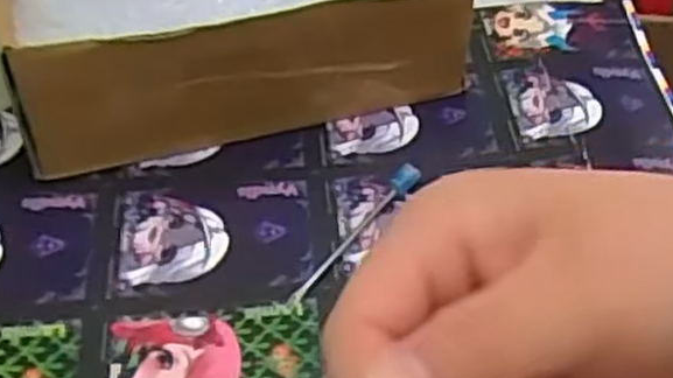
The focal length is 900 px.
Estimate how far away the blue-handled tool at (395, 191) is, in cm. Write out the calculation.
Opposite edges: (418, 168), (287, 300)
Physical size across the line of sight: about 7.8 cm
Size in the image = sqrt((418 - 287)^2 + (300 - 168)^2) = 186 px
Depth = focal length * physical size / size in the image = 900 * 7.8 / 186 = 37.7 cm
